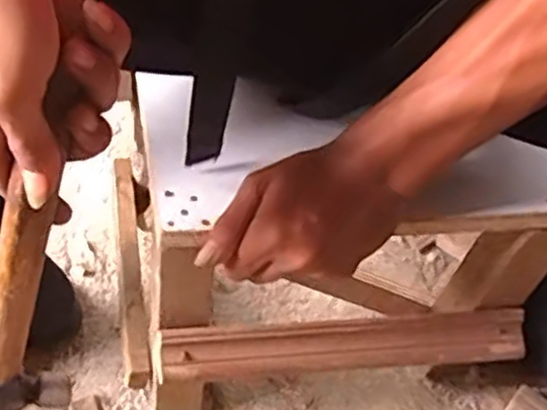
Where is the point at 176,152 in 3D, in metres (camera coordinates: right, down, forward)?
(-0.067, -0.035, 0.470)

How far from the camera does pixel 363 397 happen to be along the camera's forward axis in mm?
628

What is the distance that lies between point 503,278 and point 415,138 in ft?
0.581

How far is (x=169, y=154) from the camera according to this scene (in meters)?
0.472

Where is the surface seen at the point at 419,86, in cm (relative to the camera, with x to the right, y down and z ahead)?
(7.4, -6.2, 40.8)

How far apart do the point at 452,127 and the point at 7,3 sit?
246mm

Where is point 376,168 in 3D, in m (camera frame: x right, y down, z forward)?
(0.057, -0.020, 0.441)

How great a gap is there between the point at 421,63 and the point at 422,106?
1.10 inches

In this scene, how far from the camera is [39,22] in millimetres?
280

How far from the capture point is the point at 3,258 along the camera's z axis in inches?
13.79

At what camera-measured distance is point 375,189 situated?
0.444 meters

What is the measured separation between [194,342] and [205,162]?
5.21 inches

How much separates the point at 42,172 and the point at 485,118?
23.3cm

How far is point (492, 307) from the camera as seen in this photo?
0.579 m

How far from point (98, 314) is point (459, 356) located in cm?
30.9

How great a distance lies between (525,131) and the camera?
0.440 metres

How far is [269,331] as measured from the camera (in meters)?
0.519

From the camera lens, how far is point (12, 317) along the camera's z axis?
1.210 feet
